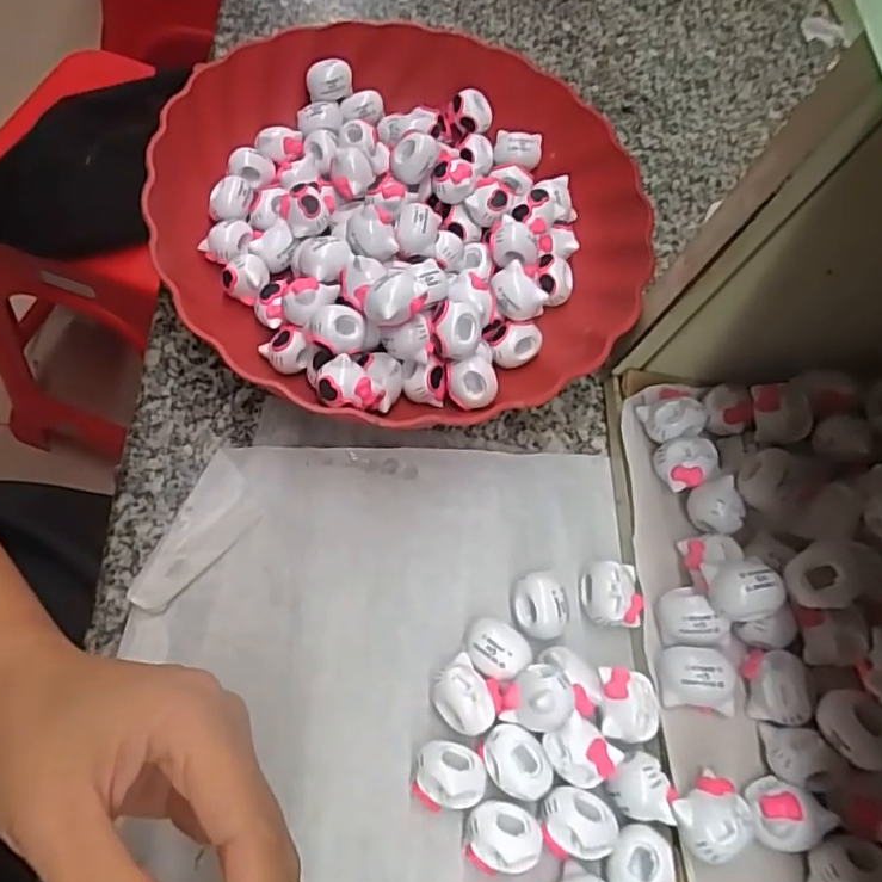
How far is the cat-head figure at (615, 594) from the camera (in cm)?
29.0
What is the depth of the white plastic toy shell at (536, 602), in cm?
28.3
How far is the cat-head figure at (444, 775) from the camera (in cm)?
25.1
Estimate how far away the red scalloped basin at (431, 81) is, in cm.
36.5
